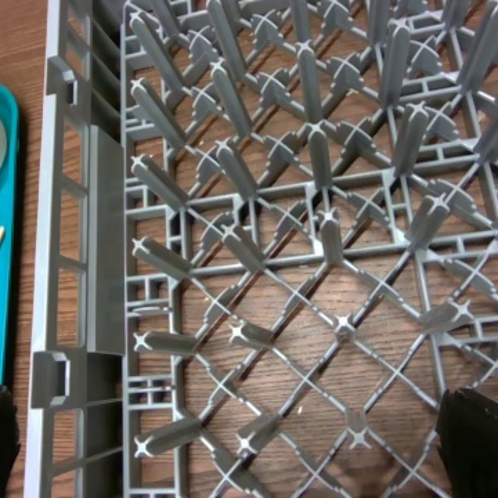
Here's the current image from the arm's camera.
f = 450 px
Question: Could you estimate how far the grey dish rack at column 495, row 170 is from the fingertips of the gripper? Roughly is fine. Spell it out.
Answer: two hundred eighty millimetres

